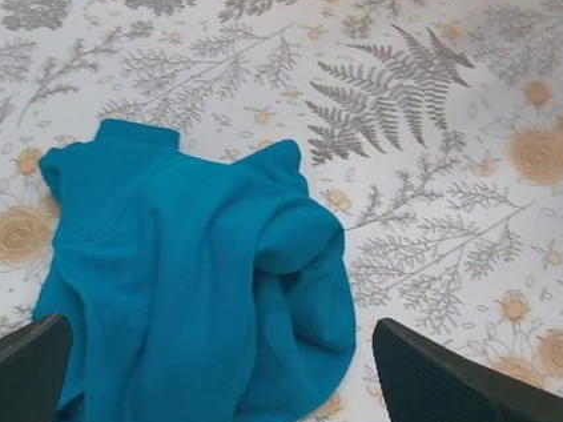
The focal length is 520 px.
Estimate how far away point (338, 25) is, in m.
0.405
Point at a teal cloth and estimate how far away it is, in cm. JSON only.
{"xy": [198, 281], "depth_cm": 24.3}
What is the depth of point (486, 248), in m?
0.346
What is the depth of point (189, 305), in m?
0.242
